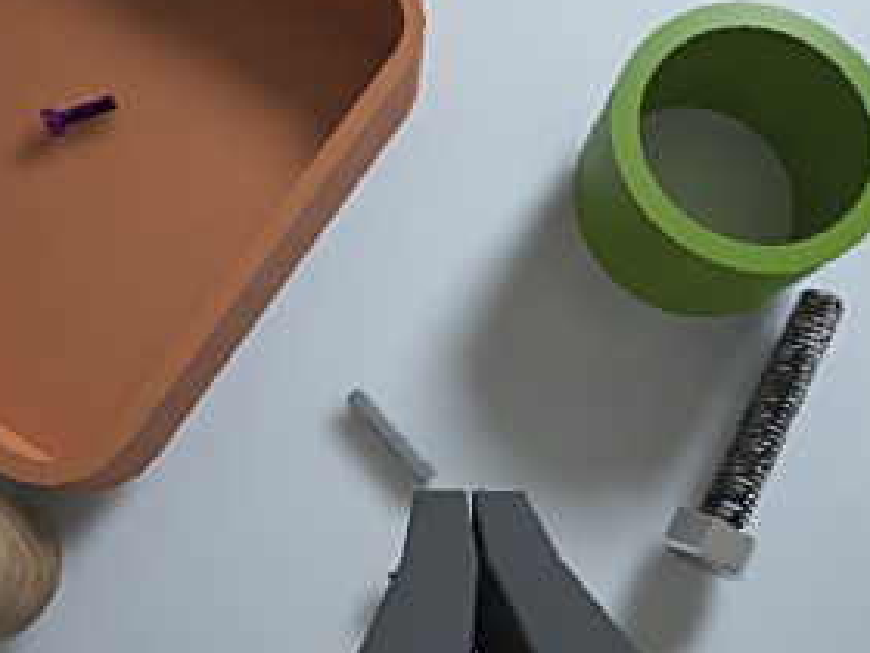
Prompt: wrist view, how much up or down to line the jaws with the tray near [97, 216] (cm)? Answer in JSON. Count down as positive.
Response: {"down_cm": -4.7}

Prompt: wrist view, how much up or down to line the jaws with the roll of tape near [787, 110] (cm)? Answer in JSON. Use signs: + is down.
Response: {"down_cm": -8.4}

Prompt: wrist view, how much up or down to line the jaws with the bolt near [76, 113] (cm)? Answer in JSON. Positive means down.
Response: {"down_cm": -8.3}

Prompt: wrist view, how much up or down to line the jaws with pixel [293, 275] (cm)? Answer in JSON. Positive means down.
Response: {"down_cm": -2.7}

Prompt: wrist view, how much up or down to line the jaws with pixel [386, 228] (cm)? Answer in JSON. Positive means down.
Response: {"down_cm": -4.2}

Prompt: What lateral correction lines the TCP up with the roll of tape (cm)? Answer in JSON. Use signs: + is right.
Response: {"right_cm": 12.6}

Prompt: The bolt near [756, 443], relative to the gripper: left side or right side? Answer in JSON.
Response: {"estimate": "right"}

